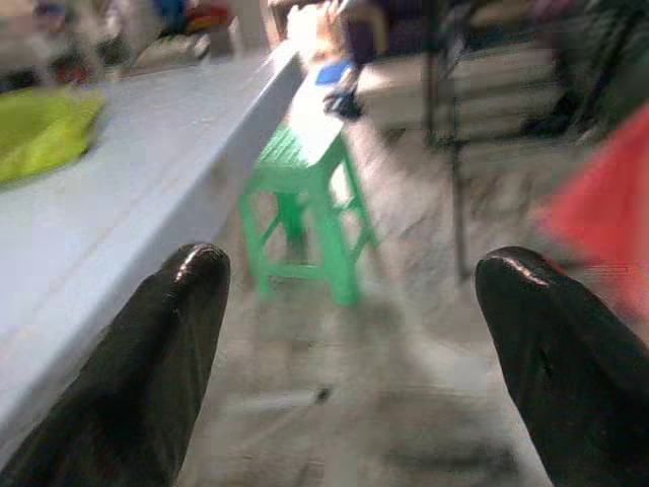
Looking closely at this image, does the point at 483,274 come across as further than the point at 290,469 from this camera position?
No

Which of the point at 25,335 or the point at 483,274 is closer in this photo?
the point at 483,274

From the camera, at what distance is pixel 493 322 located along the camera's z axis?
96 millimetres

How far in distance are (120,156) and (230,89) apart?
160 mm

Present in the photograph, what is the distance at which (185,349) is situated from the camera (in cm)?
7.2

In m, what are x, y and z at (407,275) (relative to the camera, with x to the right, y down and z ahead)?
(0.220, 0.091, 1.164)

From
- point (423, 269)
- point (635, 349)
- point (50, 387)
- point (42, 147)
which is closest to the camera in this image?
point (635, 349)

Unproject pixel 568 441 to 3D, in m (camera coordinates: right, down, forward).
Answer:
(0.039, 0.033, 0.067)

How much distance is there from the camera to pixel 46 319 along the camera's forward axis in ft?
0.599

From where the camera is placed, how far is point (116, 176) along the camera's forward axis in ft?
1.029

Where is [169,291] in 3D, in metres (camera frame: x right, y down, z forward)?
(-0.029, 0.009, 0.075)

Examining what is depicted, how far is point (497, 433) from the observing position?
0.813 m

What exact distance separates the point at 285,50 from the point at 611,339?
0.567 meters

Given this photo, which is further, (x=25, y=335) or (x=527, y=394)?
(x=25, y=335)

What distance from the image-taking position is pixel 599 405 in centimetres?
6.1

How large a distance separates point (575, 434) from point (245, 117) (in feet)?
1.168

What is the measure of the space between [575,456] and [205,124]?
374mm

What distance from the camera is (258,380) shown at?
98.7 cm

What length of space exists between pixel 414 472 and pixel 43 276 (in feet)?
2.579

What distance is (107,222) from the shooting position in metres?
0.251

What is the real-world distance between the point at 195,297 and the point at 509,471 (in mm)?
889

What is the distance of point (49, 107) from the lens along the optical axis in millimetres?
402

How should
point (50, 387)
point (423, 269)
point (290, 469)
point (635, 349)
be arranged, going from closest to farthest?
1. point (635, 349)
2. point (50, 387)
3. point (290, 469)
4. point (423, 269)
